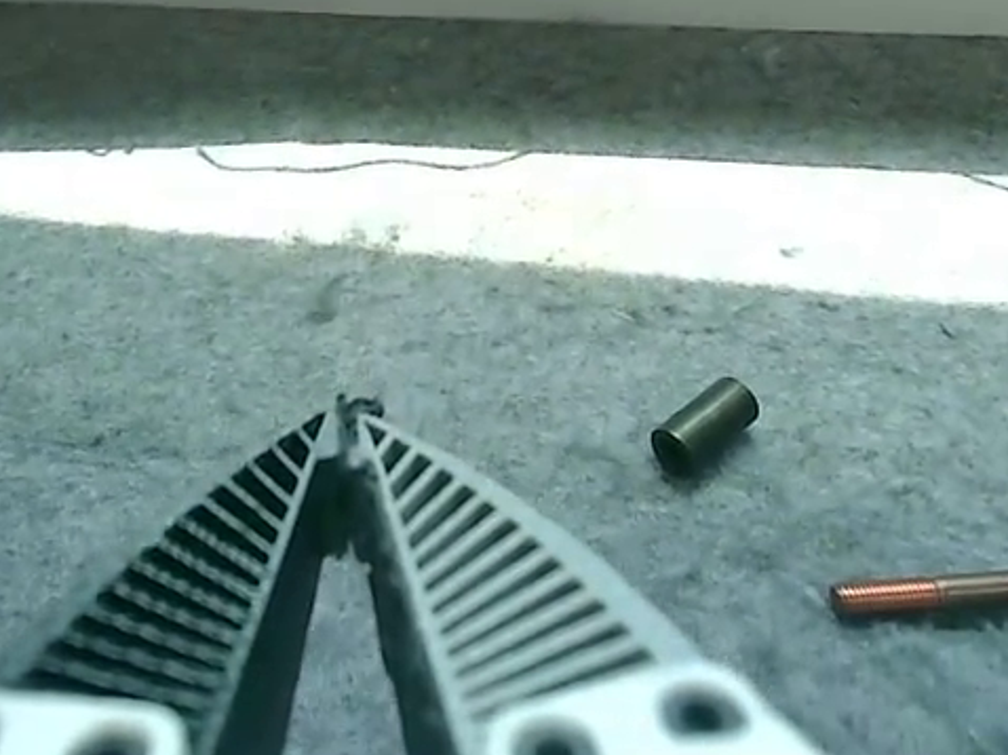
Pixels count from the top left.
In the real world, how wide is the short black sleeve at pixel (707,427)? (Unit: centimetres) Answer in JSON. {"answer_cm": 1.7}
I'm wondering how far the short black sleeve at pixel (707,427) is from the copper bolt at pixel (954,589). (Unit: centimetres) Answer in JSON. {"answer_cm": 8.0}
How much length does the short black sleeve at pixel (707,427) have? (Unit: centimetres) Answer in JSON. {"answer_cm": 3.7}
